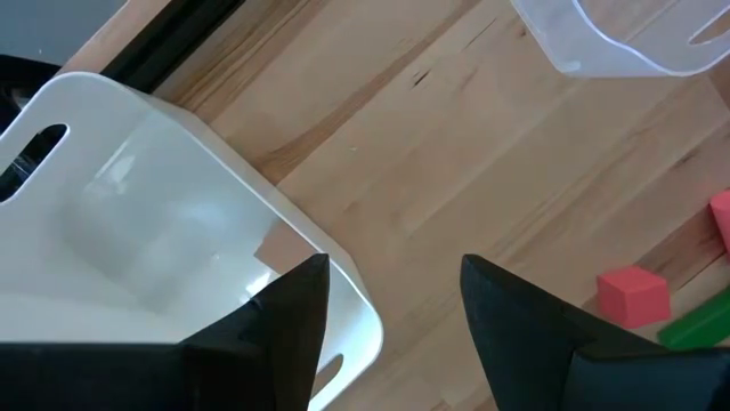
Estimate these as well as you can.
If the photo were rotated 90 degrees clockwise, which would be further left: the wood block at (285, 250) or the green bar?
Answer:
the green bar
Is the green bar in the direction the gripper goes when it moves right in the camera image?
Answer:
yes
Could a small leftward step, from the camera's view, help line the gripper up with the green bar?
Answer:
no
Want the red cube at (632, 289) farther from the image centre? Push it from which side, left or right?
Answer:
left
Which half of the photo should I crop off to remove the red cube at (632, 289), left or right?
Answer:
right
